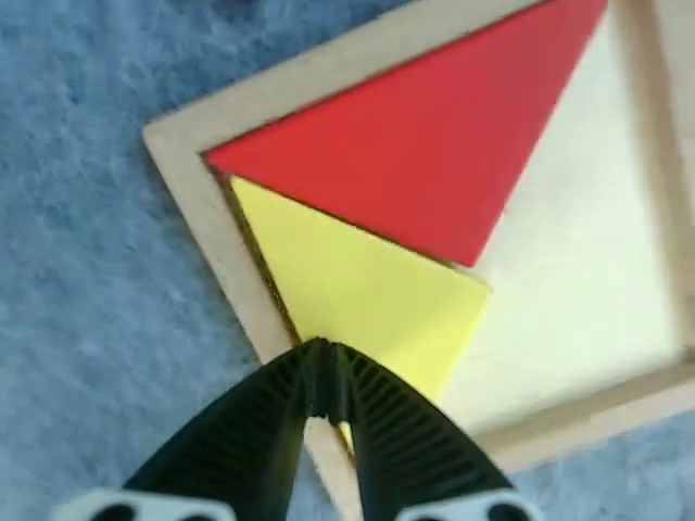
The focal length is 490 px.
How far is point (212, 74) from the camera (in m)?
0.110
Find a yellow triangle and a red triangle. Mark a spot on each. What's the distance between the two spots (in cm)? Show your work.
Yellow triangle: at (358, 288), depth ≈ 11.5 cm
Red triangle: at (434, 141), depth ≈ 10.7 cm
Offset in the image plane ≈ 3.7 cm
Depth offset = 11.5 - 10.7 = 0.8 cm
Straight-line distance = sqrt(offset in the image plane^2 + depth offset^2) = sqrt(3.7^2 + 0.8^2) = 3.8 cm
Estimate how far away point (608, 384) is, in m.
0.137
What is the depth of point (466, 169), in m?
0.109
